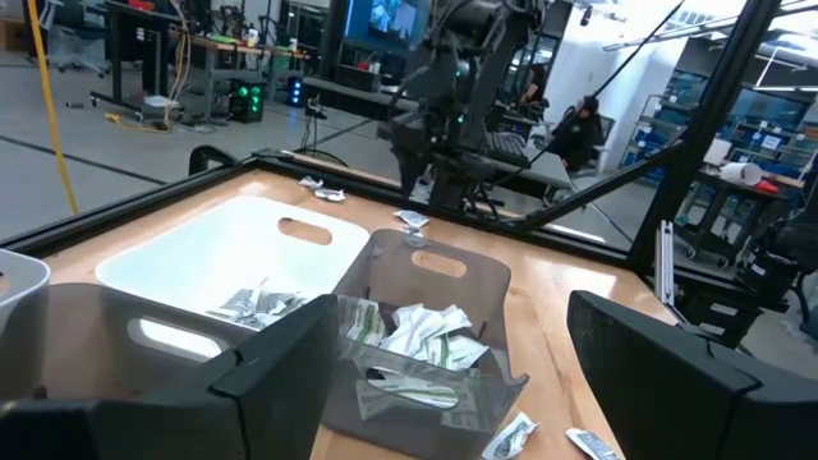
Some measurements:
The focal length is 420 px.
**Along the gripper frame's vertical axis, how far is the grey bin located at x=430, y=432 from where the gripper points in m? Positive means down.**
0.162

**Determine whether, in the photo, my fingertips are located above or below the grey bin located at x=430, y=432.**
above

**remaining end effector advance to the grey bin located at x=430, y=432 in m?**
0.116

